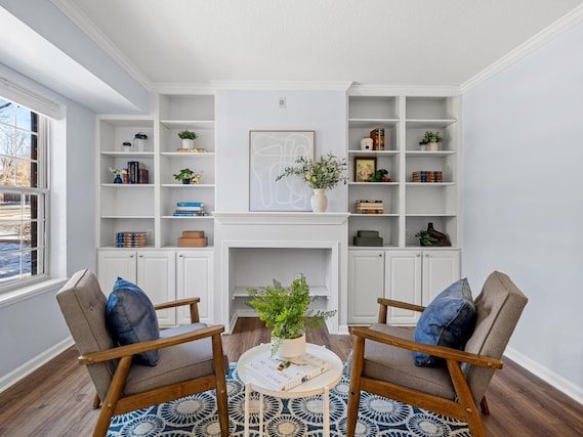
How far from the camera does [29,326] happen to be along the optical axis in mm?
2431

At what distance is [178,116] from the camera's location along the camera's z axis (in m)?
3.85

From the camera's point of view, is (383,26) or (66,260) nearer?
(383,26)

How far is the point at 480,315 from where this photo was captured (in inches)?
70.2

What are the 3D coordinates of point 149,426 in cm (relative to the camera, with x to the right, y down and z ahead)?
(-84, 123, 186)

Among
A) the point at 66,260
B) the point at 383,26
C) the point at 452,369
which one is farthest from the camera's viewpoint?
the point at 66,260

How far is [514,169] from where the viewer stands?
288cm

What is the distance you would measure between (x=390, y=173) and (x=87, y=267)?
356cm

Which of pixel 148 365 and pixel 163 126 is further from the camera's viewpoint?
pixel 163 126

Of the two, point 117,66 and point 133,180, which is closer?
point 117,66

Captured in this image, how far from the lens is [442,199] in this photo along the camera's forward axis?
3.95 meters

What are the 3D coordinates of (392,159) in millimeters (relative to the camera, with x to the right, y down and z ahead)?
(1215, -716, 3909)

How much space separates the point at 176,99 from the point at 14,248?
7.57 ft

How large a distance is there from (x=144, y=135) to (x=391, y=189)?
297 cm

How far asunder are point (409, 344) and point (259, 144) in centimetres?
249

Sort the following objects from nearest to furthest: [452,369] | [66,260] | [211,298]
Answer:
[452,369]
[66,260]
[211,298]

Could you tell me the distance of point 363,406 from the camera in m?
2.11

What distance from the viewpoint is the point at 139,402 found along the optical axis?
5.21ft

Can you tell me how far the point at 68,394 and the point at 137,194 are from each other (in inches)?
87.3

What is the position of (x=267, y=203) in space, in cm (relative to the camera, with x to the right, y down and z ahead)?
(-26, -17, 346)

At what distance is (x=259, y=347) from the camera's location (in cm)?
193

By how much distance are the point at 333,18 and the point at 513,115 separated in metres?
1.83

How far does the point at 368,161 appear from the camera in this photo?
3.82 m
